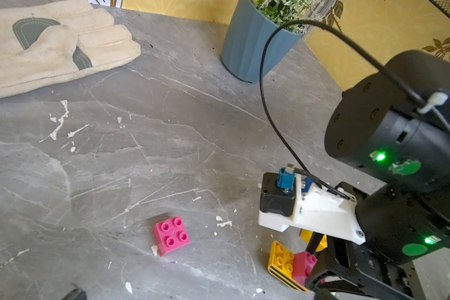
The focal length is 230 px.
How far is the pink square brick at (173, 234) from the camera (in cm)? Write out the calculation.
True size: about 3.5 cm
Endpoints: (155, 241), (186, 230)
Apparent size = sqrt((186 - 155)^2 + (241 - 230)^2) = 33 px
Depth = focal length * true size / apparent size = 230 * 3.5 / 33 = 24.4 cm
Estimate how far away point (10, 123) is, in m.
0.26
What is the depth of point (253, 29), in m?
0.40
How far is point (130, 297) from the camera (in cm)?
22.6
